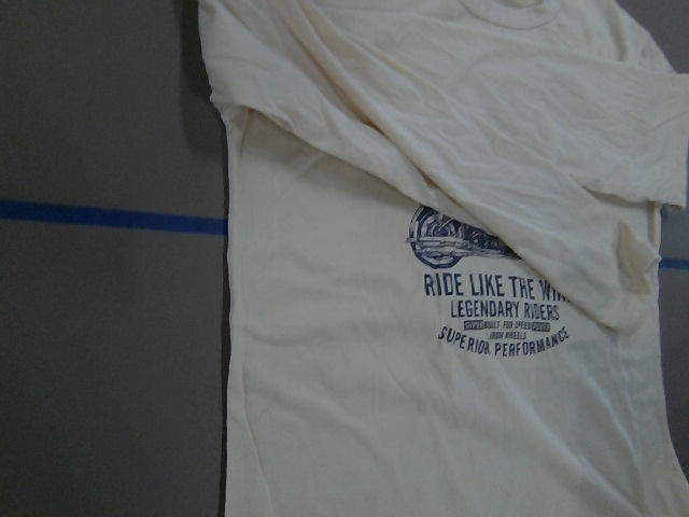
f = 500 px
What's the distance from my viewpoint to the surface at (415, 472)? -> 337 mm
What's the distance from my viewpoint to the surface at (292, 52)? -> 336 mm
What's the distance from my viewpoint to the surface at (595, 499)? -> 404 mm
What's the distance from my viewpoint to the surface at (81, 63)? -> 276 mm
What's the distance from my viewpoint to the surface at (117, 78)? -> 283 mm
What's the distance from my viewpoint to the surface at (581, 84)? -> 458 mm
